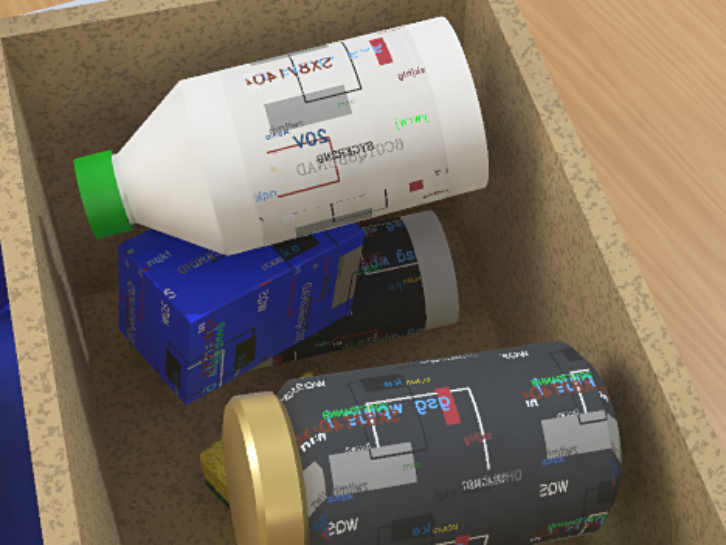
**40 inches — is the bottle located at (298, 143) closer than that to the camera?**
Yes.

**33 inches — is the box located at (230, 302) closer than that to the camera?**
Yes.

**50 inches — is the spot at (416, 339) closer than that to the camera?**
Yes.

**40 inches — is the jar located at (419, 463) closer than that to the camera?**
Yes.

